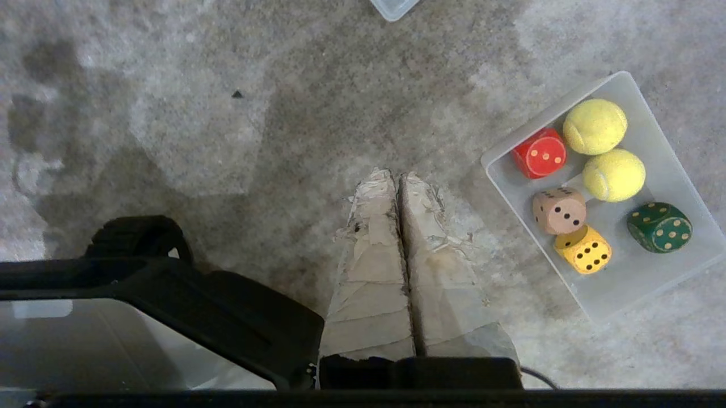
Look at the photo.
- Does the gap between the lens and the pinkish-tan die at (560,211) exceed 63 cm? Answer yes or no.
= no
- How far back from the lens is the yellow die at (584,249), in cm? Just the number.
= 45
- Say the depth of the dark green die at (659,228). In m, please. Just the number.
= 0.44
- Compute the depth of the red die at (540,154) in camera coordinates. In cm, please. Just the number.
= 43
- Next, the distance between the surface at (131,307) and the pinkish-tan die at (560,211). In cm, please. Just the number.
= 46
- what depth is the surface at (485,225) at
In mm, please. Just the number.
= 509
